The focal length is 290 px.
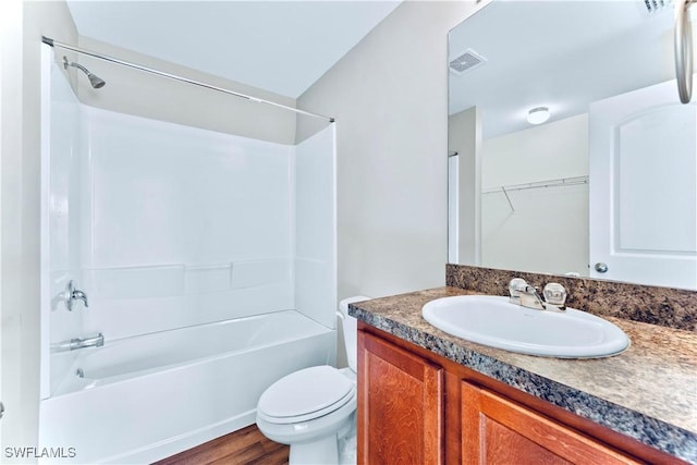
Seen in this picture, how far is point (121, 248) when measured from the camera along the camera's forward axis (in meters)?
2.08

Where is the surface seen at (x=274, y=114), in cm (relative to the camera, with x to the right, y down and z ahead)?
(-71, -113, 276)

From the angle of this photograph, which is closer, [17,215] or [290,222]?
[17,215]

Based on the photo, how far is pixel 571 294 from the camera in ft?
3.12

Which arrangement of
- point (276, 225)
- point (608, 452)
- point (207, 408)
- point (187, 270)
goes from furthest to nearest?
point (276, 225) > point (187, 270) > point (207, 408) > point (608, 452)

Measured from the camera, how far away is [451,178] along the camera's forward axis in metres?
1.35

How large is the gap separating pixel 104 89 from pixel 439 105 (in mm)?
2310

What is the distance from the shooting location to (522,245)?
3.63 feet

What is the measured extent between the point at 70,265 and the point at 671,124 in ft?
8.96

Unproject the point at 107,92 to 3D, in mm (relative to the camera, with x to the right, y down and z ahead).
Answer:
(-1725, -1005, 2051)

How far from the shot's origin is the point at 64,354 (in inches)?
59.8

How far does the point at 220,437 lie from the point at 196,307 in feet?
3.31

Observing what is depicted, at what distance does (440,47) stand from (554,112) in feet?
2.14

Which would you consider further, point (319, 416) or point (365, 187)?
point (365, 187)

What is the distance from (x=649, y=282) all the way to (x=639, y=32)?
2.47 feet

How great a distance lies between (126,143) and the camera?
210 cm

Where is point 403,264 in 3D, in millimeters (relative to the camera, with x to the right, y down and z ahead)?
(305, 175, 1591)

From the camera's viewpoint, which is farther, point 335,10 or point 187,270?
point 187,270

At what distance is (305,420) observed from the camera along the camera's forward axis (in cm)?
121

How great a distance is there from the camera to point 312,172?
253 centimetres

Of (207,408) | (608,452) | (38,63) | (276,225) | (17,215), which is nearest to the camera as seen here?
(608,452)

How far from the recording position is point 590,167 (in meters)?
0.96

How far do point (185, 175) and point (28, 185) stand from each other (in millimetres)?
1193
